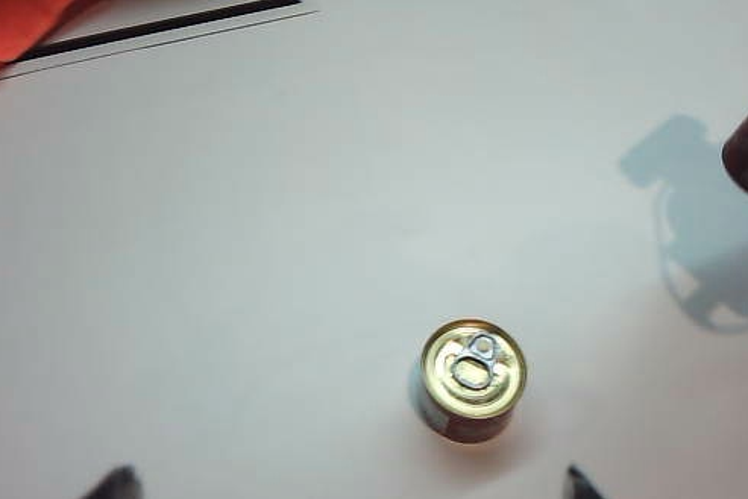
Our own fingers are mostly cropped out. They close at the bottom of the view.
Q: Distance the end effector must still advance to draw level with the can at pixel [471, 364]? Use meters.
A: about 0.188 m
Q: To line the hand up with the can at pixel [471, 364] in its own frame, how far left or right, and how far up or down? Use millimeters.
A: right: 34 mm, down: 140 mm
